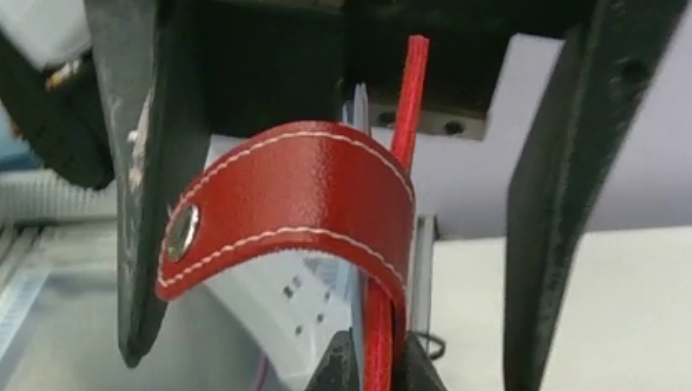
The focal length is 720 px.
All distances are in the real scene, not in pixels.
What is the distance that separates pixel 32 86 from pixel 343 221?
375mm

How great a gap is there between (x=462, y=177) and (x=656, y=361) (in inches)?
11.08

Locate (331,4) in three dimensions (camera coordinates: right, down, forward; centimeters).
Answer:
(-0.3, -4.7, 18.3)

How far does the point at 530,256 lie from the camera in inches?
6.67

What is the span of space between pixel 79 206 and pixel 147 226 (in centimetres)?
81.6

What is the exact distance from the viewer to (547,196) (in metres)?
0.163

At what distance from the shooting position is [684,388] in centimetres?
59.0

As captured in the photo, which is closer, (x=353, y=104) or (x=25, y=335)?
(x=353, y=104)

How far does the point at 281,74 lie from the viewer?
197 millimetres

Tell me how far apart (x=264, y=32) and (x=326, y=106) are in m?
0.026

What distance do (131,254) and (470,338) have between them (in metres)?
0.561

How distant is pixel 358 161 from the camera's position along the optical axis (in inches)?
4.15

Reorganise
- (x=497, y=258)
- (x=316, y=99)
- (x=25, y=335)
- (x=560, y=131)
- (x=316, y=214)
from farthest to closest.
(x=25, y=335) > (x=497, y=258) > (x=316, y=99) > (x=560, y=131) > (x=316, y=214)

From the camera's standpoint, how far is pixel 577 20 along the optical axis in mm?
169

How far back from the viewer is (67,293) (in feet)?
2.794

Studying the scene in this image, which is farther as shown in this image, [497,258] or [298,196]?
[497,258]

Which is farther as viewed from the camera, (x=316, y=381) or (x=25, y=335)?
(x=25, y=335)

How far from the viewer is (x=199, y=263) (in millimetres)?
106

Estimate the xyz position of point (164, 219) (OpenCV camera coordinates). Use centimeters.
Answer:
(-4.1, 0.6, 16.7)

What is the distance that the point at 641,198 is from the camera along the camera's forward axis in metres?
0.773

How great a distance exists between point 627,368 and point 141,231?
0.564m

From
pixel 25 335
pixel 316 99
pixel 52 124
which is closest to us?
pixel 316 99

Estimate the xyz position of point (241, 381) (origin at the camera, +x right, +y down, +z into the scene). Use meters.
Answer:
(-0.101, 0.182, 0.695)
